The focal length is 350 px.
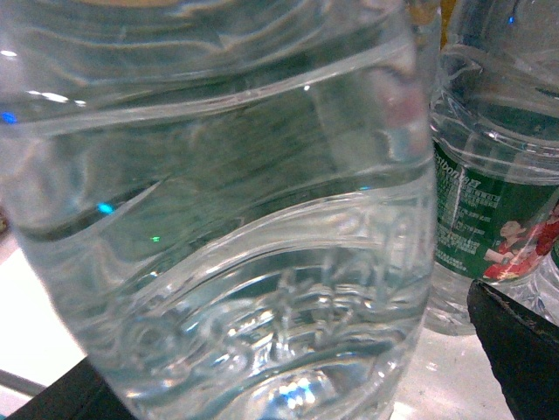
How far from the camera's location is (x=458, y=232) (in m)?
0.134

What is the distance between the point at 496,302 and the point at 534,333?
12mm

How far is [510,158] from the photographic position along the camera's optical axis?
0.108 m

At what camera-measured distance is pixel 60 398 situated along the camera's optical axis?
0.212ft

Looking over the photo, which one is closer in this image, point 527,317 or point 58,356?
point 527,317

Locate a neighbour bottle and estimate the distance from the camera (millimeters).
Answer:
(498, 201), 116 millimeters

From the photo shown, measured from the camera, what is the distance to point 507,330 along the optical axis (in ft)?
0.267

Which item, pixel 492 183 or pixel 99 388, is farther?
pixel 492 183

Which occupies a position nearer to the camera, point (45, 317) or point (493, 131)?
point (493, 131)

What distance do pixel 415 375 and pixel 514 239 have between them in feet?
0.300

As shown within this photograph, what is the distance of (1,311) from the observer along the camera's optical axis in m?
0.234

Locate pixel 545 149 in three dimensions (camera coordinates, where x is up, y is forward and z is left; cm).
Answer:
(2.0, 10.2, -7.6)

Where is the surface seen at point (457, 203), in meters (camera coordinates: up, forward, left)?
(0.005, 0.127, -0.062)

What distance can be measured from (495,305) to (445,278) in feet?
0.243

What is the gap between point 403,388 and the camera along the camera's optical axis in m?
0.173

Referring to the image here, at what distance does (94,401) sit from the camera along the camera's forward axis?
0.217 ft

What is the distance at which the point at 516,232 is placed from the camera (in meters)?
0.121

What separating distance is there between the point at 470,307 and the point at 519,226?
42 mm
